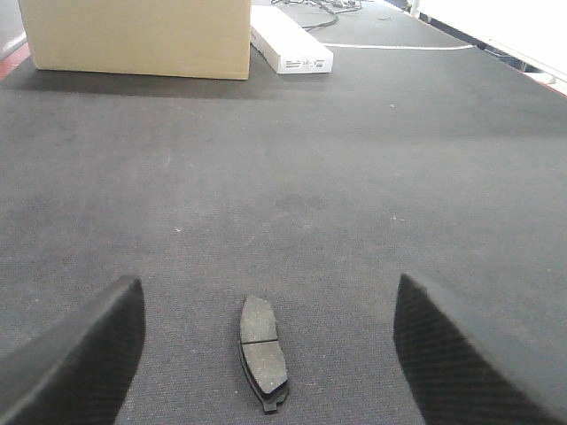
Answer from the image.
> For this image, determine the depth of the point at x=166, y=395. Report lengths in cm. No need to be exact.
34cm from the camera.
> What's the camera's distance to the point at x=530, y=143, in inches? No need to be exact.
Estimated at 32in.
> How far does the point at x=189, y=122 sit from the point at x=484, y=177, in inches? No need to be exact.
Around 20in.
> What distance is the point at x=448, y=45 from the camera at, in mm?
Looks like 1378mm.
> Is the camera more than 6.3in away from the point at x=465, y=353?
no
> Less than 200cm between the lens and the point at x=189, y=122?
yes
